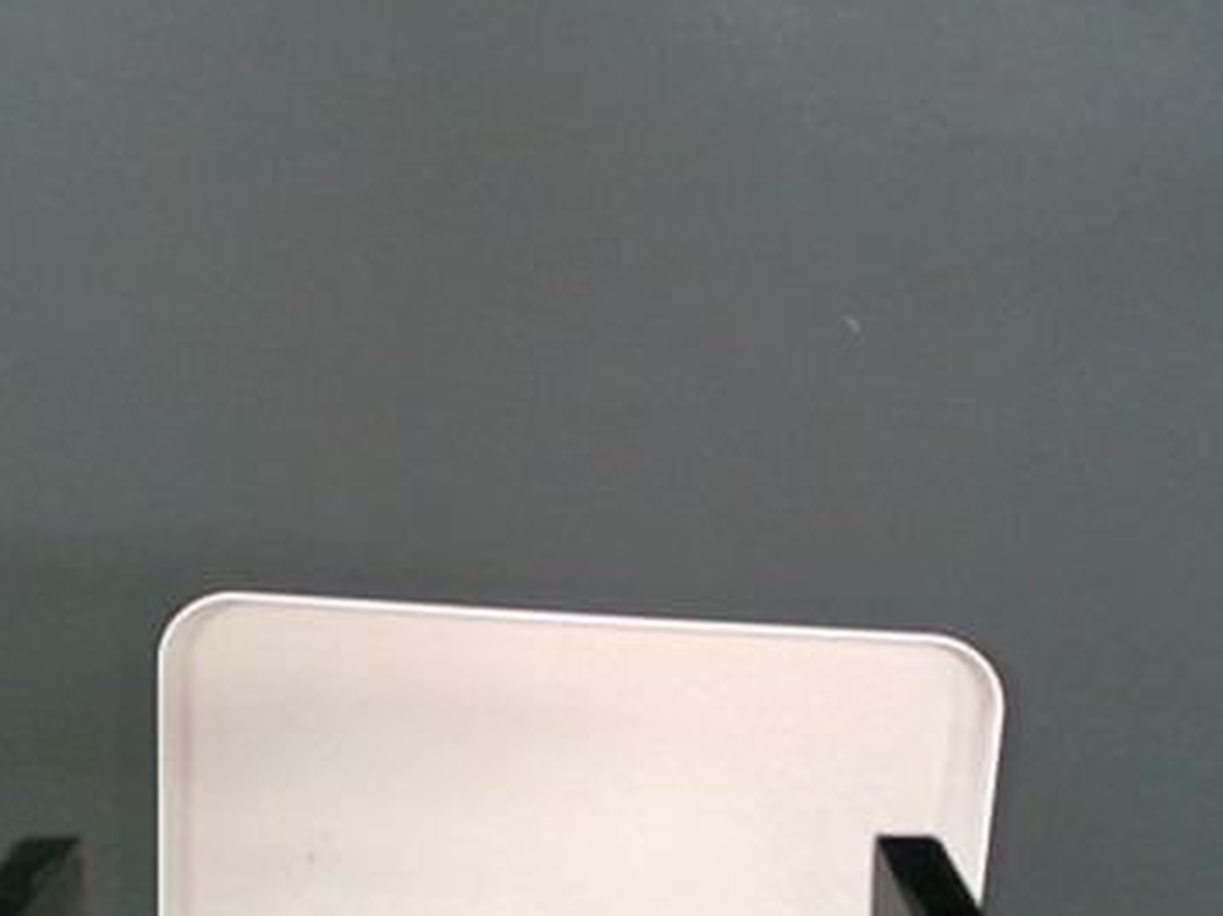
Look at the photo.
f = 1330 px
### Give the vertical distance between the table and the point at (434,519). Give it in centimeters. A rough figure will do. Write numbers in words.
zero centimetres

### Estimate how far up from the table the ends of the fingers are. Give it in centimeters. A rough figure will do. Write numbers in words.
forty-three centimetres

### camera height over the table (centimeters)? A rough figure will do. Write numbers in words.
fifty-seven centimetres

